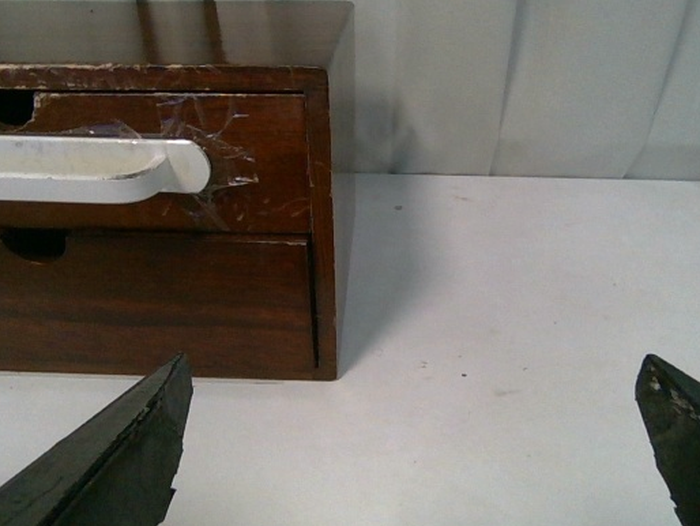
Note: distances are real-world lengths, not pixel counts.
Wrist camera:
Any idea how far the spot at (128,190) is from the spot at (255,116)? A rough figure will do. 7 centimetres
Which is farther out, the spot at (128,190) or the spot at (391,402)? the spot at (391,402)
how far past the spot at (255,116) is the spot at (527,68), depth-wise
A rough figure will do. 30 centimetres
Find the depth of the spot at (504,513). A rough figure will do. 30 centimetres
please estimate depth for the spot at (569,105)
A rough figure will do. 60 centimetres
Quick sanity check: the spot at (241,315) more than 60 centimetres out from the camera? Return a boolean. false
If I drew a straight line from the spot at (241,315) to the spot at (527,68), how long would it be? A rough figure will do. 43 centimetres
